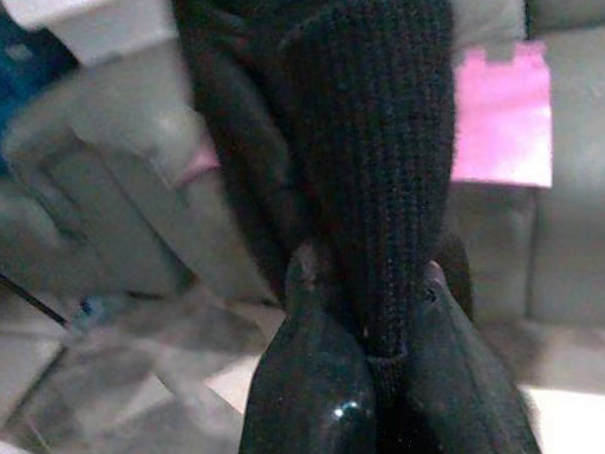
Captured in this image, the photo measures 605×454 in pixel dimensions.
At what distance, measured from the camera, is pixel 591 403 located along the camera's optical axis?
75.0cm

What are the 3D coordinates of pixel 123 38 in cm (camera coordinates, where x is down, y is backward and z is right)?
(-38.2, -99.4, -36.3)

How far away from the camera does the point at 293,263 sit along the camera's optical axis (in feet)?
0.274

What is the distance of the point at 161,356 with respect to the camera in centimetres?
111.4

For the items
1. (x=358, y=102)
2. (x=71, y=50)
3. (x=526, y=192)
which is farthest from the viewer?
(x=71, y=50)

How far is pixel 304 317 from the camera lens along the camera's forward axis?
6.6cm

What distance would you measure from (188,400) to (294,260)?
1.010 metres

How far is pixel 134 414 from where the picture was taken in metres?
1.017

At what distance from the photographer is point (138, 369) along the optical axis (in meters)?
1.109

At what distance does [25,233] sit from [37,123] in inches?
11.37

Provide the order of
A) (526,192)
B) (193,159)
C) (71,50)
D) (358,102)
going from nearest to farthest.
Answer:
1. (358,102)
2. (526,192)
3. (193,159)
4. (71,50)

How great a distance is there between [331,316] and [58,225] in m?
1.122

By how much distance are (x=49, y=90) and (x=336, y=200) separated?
1.054 m

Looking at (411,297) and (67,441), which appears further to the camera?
(67,441)

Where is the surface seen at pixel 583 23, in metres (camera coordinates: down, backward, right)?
(-0.379, -0.861, 0.521)

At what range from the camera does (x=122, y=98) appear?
0.823 meters

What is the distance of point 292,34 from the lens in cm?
6.3

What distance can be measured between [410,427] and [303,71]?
4.8cm

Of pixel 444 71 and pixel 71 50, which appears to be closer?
pixel 444 71

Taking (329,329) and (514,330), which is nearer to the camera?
(329,329)

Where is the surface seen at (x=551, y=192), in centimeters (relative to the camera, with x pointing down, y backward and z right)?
(-4.3, -57.8, 31.0)

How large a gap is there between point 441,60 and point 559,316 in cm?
85.4

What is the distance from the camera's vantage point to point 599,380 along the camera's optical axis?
770 mm
